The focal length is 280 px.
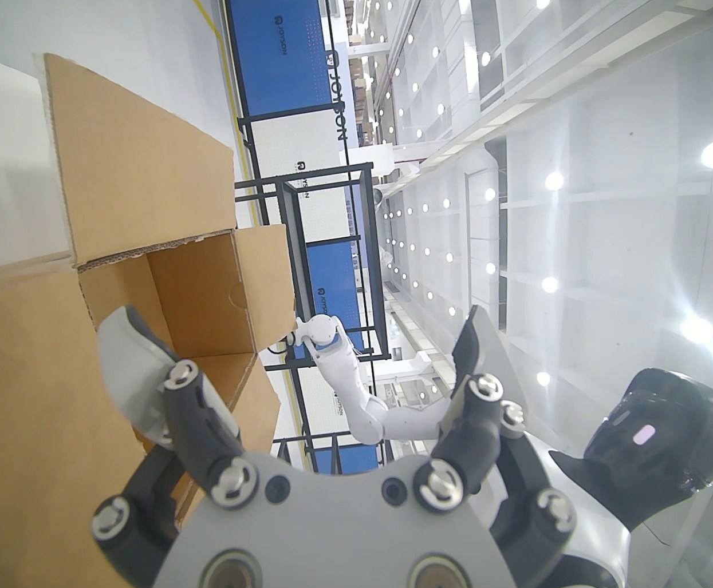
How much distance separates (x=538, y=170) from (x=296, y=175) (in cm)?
470.2

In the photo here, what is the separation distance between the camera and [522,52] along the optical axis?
3972 mm

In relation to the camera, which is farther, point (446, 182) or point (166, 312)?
point (446, 182)

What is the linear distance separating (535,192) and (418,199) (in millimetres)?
3374

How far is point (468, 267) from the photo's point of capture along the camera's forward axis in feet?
19.40

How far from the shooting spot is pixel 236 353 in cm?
48.0

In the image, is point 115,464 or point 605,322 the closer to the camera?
point 115,464

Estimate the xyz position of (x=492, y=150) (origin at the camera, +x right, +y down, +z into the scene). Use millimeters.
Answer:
(2521, -2674, 5179)

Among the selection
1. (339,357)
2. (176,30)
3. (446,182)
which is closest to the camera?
(339,357)

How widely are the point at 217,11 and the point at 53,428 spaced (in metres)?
3.81

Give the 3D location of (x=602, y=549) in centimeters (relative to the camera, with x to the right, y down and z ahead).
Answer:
(34.0, 35.0, 34.5)

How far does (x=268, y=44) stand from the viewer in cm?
264.0

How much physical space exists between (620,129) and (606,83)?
0.65 metres

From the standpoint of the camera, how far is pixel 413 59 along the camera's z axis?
6354 millimetres

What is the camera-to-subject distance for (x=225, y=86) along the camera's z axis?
2529mm

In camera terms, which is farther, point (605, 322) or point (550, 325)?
point (550, 325)

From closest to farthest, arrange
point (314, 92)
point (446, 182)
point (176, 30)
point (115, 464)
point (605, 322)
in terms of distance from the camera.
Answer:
point (115, 464) < point (176, 30) < point (314, 92) < point (605, 322) < point (446, 182)

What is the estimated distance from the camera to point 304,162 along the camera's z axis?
9.962 ft

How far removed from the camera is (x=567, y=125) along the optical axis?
3806 millimetres

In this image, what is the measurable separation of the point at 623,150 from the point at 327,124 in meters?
3.48

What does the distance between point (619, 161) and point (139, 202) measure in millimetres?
4742

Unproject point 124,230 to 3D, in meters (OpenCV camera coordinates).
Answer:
(-0.169, -0.047, 0.184)

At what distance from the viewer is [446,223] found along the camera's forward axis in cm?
655.6
